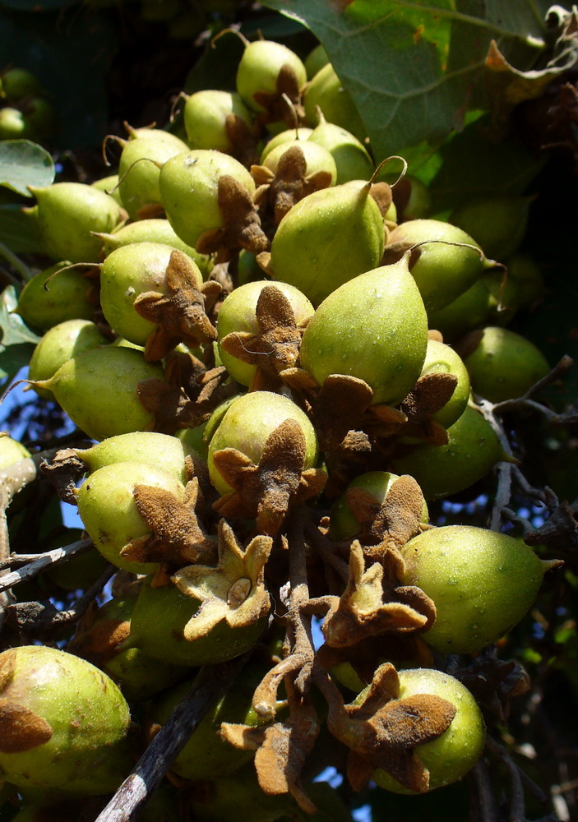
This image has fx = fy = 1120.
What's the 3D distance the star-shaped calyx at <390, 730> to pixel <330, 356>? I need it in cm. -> 8.4 cm.
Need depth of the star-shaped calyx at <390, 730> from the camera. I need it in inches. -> 9.4 in.
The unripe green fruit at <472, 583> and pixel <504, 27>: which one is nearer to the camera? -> The unripe green fruit at <472, 583>.
